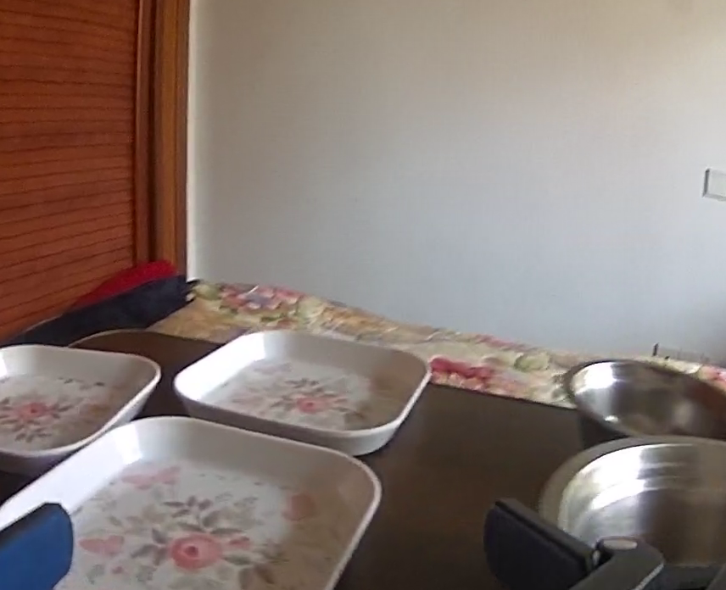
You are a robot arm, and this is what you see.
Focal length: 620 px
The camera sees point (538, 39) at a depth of 1.94 m.
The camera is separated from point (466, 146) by 2.08 m.
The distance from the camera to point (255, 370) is 0.46 m.
